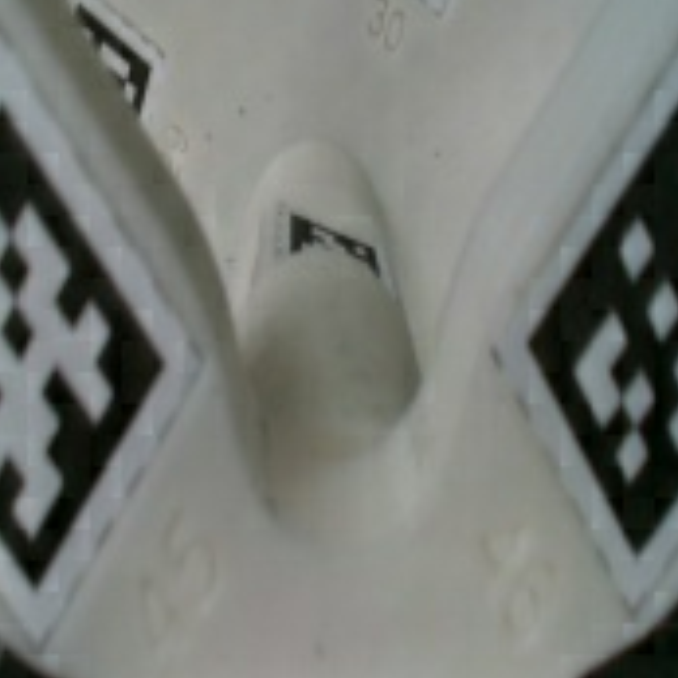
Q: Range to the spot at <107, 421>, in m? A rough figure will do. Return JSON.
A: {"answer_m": 0.06}
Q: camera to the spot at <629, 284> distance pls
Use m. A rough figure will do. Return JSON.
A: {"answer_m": 0.06}
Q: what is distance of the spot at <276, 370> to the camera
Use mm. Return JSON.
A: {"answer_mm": 93}
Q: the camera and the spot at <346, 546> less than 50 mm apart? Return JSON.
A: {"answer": false}
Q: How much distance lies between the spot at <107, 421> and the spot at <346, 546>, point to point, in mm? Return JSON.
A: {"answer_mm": 25}
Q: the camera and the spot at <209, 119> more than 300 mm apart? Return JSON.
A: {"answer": false}
